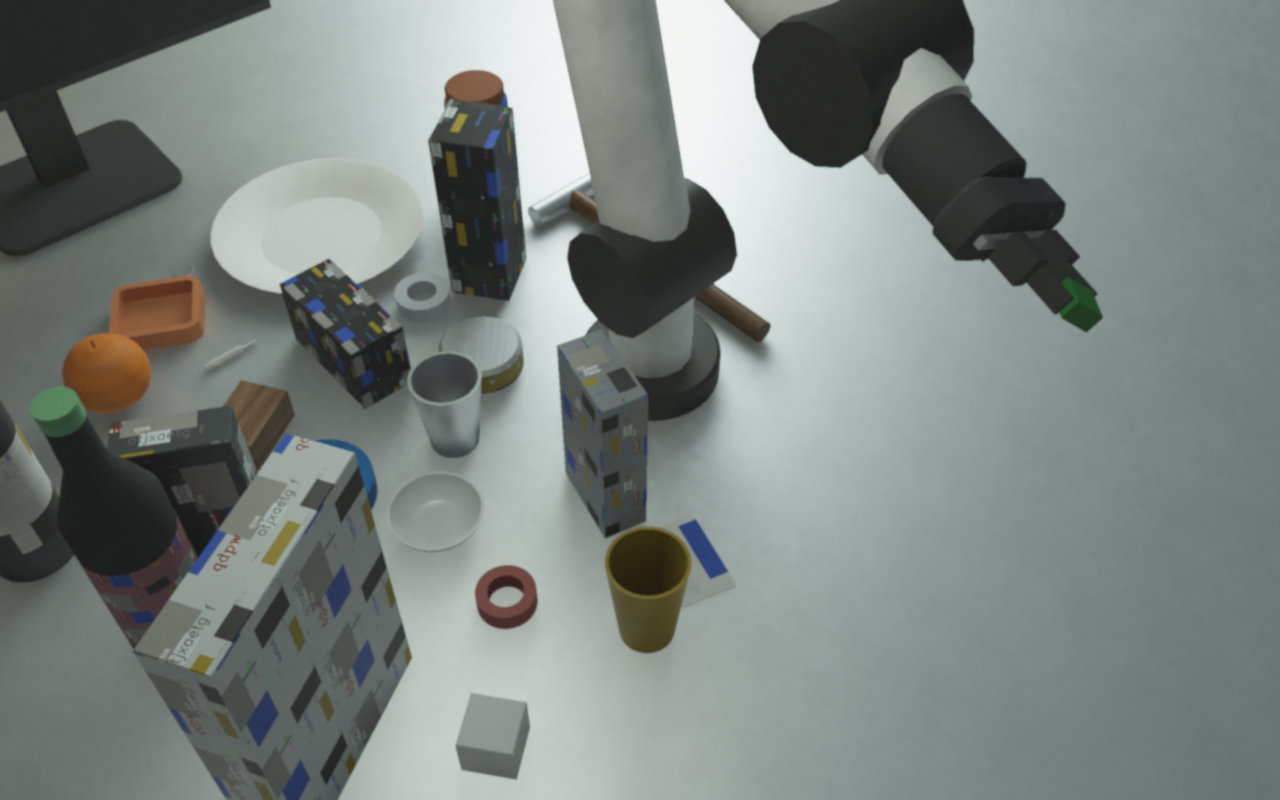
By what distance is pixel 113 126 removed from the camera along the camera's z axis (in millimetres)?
1481

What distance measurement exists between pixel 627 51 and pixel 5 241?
816 millimetres

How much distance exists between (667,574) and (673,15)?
975 mm

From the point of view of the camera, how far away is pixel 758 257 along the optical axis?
1.338 metres

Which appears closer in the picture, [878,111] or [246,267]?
[878,111]

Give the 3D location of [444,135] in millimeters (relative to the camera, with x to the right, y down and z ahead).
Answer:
(-190, -257, 1149)

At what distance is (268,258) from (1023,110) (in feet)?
3.151

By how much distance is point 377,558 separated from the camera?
87.4 centimetres

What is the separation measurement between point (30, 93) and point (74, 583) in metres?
0.596

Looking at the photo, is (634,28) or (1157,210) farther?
(1157,210)

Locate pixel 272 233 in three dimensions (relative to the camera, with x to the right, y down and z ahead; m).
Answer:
(-0.422, -0.191, 1.355)

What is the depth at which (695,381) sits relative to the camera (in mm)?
1164

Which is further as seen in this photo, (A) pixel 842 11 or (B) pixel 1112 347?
(B) pixel 1112 347

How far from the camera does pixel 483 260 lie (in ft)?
4.100

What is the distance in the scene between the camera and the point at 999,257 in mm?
764

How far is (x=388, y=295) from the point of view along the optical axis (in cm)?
129.4

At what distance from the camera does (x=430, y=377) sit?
112.3cm
